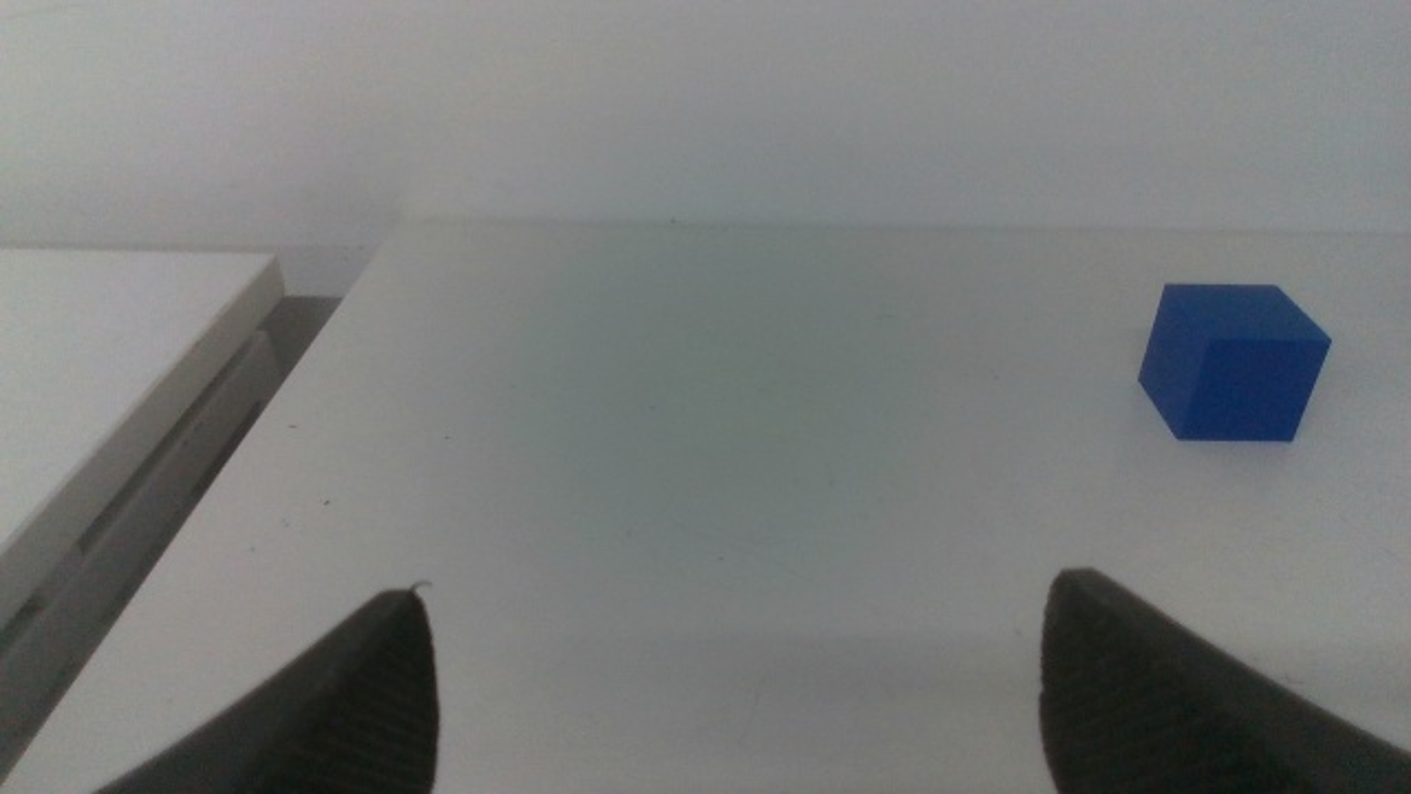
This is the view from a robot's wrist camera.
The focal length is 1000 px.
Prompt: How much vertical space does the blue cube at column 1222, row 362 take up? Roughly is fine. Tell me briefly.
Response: It's 52 millimetres tall.

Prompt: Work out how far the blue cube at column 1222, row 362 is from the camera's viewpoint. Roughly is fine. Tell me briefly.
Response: 406 millimetres from the camera.

